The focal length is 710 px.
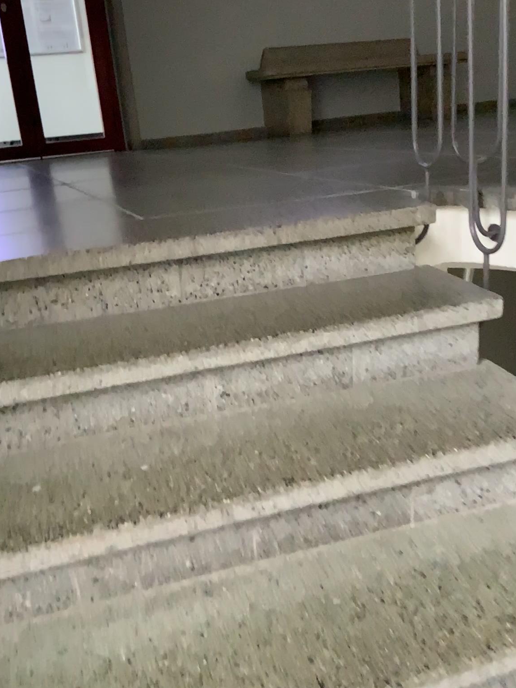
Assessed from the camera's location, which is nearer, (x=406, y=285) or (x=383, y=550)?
(x=383, y=550)

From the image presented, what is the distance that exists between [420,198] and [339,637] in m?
1.34

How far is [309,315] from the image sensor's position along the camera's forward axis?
1.61 meters

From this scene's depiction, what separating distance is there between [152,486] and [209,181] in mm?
1575

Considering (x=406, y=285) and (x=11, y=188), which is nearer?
(x=406, y=285)

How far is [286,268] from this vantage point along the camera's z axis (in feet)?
5.77

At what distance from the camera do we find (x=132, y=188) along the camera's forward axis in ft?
8.71

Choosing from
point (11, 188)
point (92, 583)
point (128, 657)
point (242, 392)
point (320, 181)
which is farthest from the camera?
point (11, 188)

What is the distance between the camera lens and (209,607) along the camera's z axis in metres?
1.19

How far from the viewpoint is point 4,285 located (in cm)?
161

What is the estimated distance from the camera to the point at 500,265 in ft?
5.96

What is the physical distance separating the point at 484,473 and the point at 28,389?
878 millimetres

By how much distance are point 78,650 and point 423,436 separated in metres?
0.70

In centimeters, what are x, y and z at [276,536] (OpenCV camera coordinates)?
(3, 34, 127)

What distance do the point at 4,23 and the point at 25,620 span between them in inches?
171

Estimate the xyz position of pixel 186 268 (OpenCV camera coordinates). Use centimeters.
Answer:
(-17, -18, 170)

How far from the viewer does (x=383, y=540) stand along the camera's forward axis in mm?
1315

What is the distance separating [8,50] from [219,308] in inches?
149

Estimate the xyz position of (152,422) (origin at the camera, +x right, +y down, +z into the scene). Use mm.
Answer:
(-214, 160, 1460)

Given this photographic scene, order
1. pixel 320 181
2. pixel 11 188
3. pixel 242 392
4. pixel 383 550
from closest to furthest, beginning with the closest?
1. pixel 383 550
2. pixel 242 392
3. pixel 320 181
4. pixel 11 188

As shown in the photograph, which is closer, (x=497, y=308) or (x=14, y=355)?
(x=14, y=355)

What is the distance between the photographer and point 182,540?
1.22 metres

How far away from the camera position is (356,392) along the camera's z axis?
153 cm
